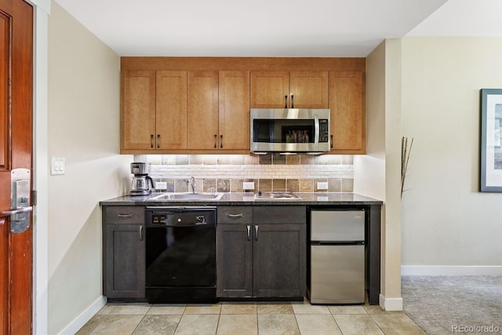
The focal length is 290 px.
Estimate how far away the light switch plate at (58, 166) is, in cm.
200.8
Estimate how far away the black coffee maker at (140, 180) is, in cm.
304.9
